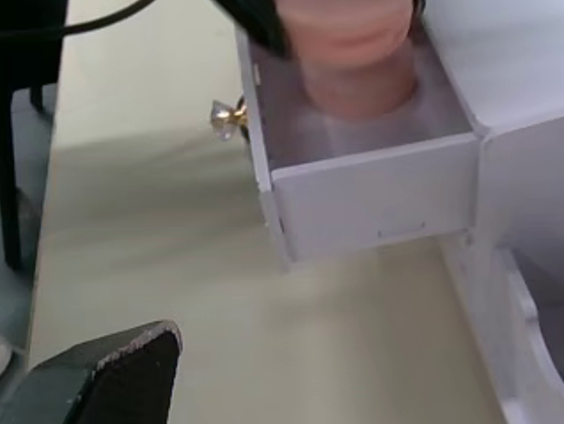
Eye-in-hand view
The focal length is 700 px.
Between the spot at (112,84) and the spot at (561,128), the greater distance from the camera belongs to the spot at (112,84).
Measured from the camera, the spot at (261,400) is 0.320 m away.
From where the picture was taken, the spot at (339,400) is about 0.313 m away.
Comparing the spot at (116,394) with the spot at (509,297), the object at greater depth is the spot at (509,297).
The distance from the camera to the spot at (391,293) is 0.348 m.
